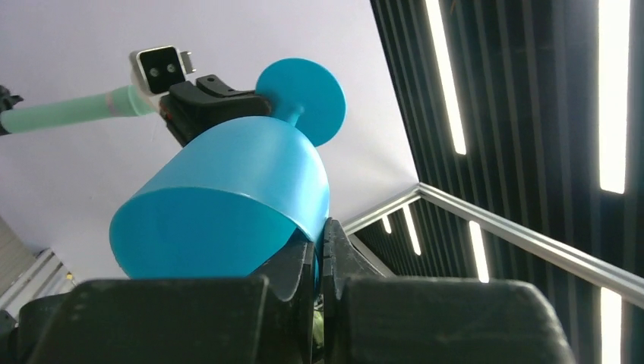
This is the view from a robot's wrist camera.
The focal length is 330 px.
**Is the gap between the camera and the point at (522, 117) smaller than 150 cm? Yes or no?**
No

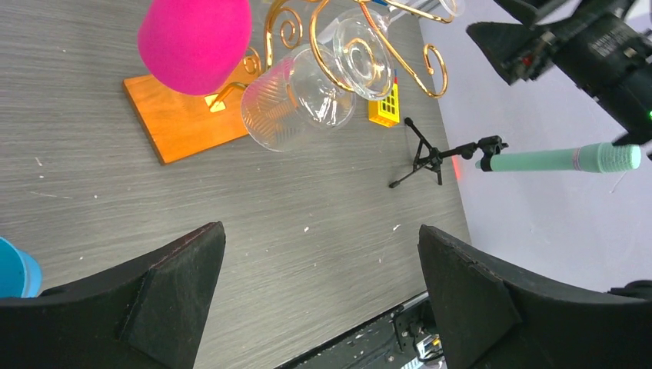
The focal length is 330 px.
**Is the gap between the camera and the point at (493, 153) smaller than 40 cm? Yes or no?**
No

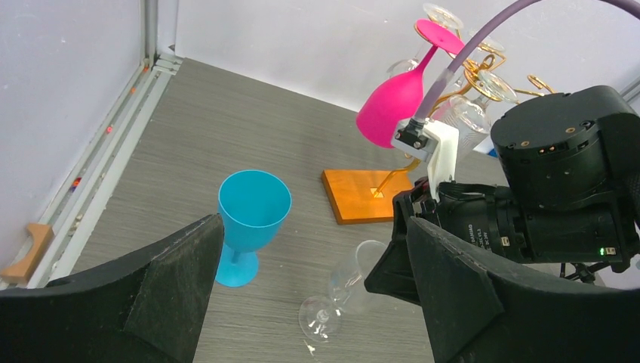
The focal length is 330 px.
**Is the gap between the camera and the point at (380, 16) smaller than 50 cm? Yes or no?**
No

